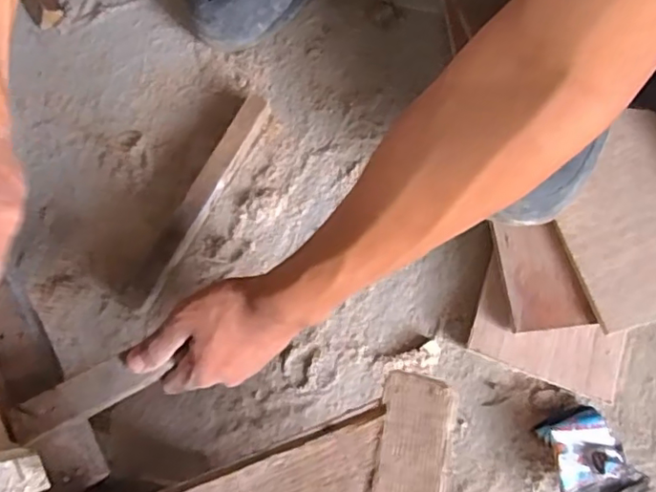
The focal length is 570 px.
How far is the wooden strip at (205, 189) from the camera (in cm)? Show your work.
Edges: (265, 98), (132, 308)
Actual size ≈ 24.6 cm
Size in pixels = √((265 - 132)² + (308 - 98)²) = 249 px
Distance from the camera = focal length · actual size / size in pixels = 570 · 24.6 / 249 = 56.3 cm
